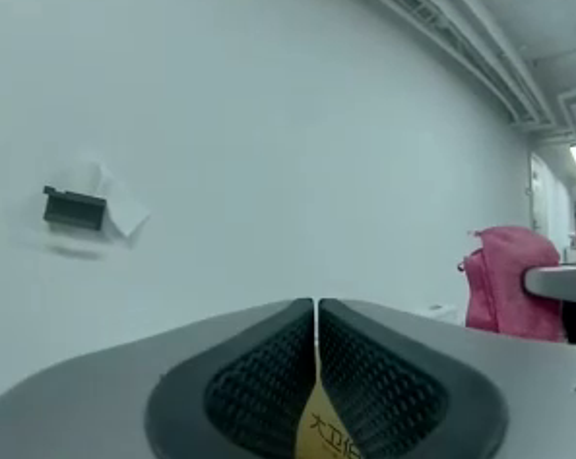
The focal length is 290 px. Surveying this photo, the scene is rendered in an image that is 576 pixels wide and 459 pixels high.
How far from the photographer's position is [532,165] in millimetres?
3187

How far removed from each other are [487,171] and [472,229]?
663mm

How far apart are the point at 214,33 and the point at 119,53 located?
34.6 cm

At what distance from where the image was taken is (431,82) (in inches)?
67.43

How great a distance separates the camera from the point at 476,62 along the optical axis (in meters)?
1.87

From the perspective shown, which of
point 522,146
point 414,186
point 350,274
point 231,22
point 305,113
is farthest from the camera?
point 522,146

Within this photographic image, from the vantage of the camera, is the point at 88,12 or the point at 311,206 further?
the point at 311,206

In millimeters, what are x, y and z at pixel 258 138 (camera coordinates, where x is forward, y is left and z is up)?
(1024, 110, 327)

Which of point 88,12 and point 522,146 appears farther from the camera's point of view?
point 522,146

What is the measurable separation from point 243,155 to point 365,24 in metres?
1.10

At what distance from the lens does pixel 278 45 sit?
1.03 m

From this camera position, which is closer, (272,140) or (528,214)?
(272,140)

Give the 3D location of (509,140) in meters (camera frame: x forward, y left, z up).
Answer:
(2.673, -2.519, 0.903)

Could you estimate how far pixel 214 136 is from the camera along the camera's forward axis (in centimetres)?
93.3

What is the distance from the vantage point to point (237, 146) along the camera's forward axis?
0.98 metres

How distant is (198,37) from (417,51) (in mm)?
1539

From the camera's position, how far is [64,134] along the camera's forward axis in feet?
2.27

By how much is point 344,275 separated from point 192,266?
650 mm

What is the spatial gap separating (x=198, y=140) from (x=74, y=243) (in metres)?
0.48

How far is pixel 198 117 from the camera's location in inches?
35.33

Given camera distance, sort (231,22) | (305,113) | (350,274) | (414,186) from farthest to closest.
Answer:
(414,186) → (350,274) → (305,113) → (231,22)

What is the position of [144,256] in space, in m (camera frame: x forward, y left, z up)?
(0.844, 0.419, -0.091)

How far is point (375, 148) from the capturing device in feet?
4.52
